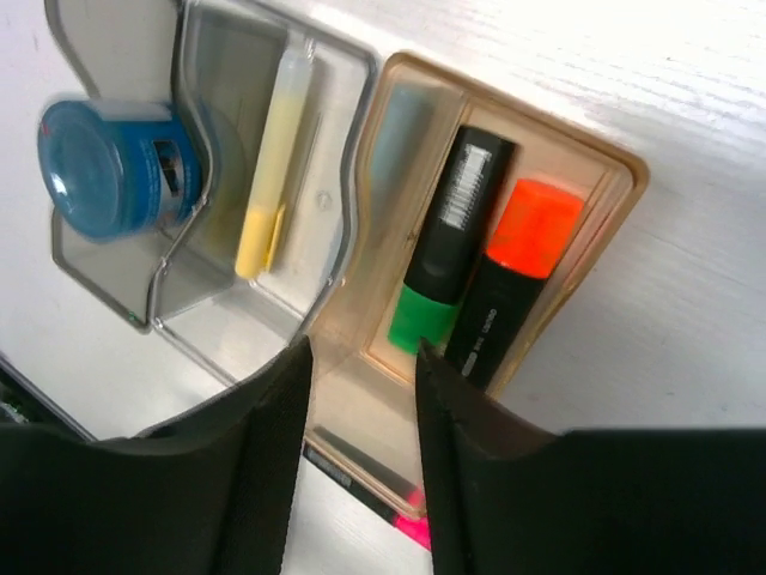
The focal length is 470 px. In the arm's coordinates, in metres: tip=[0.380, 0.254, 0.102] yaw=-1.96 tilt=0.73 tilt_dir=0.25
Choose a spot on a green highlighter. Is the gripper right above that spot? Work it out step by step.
Green highlighter: pixel (450, 240)
Spot straight below the gripper: (439, 291)
Error right in the picture: about 0.004 m
Error up in the picture: about 0.023 m
Picture right, in the arm's axes = (cos(yaw), sin(yaw)) = (cos(-1.96), sin(-1.96)) = (-0.379, -0.925)
Picture up, in the arm's axes = (-sin(yaw), cos(yaw)) = (0.925, -0.379)
Move = error right * picture right + error up * picture up = 0.004 * (-0.379, -0.925) + 0.023 * (0.925, -0.379) = (0.020, -0.012) m
New position = tip + move = (0.380, 0.254) + (0.020, -0.012) = (0.400, 0.242) m
Distance to move = sqrt(0.020^2 + (-0.012)^2) = 0.023 m
Lined up (within 0.02 m)? 0.023 >= 0.02, so no
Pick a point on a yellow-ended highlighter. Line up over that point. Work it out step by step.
Yellow-ended highlighter: pixel (265, 216)
Spot straight below the gripper: (439, 291)
Error right in the picture: about -0.095 m
Error up in the picture: about 0.025 m
Picture right, in the arm's axes = (cos(yaw), sin(yaw)) = (cos(-1.96), sin(-1.96)) = (-0.379, -0.925)
Picture up, in the arm's axes = (-sin(yaw), cos(yaw)) = (0.925, -0.379)
Move = error right * picture right + error up * picture up = -0.095 * (-0.379, -0.925) + 0.025 * (0.925, -0.379) = (0.059, 0.078) m
New position = tip + move = (0.380, 0.254) + (0.059, 0.078) = (0.439, 0.332) m
Distance to move = sqrt(0.059^2 + 0.078^2) = 0.098 m
Lined up before moving (within 0.02 m)? 0.098 >= 0.02, so no
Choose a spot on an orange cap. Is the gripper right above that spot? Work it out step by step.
Orange cap: pixel (541, 215)
Spot straight below the gripper: (439, 291)
Error right in the picture: about 0.039 m
Error up in the picture: about 0.037 m
Picture right, in the arm's axes = (cos(yaw), sin(yaw)) = (cos(-1.96), sin(-1.96)) = (-0.379, -0.925)
Picture up, in the arm's axes = (-sin(yaw), cos(yaw)) = (0.925, -0.379)
Move = error right * picture right + error up * picture up = 0.039 * (-0.379, -0.925) + 0.037 * (0.925, -0.379) = (0.019, -0.050) m
New position = tip + move = (0.380, 0.254) + (0.019, -0.050) = (0.399, 0.204) m
Distance to move = sqrt(0.019^2 + (-0.050)^2) = 0.053 m
Lined up (within 0.02 m)? 0.053 >= 0.02, so no
